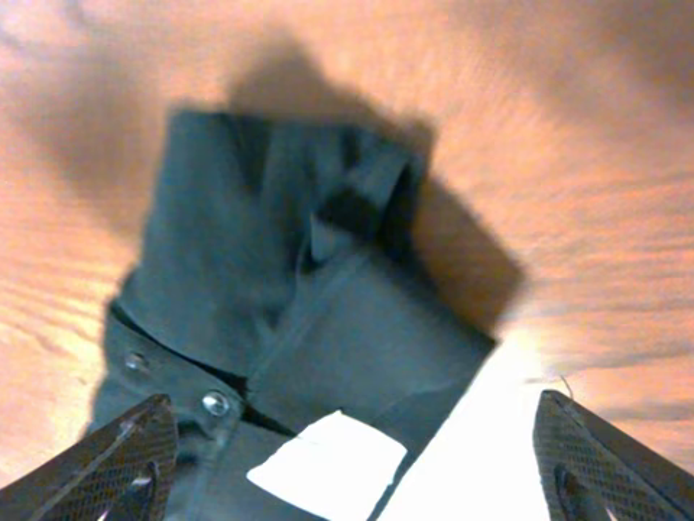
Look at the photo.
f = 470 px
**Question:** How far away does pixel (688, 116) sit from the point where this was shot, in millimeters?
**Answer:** Somewhere near 186 mm.

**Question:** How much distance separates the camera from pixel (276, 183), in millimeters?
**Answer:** Roughly 215 mm from the viewpoint.

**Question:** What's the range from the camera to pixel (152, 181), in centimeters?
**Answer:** It's roughly 30.4 cm from the lens.

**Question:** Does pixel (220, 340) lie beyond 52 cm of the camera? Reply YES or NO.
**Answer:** NO.

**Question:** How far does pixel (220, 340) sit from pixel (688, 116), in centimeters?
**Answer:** Best guess: 21.9 cm.

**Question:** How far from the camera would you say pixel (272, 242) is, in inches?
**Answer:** It's roughly 8.2 in from the lens.

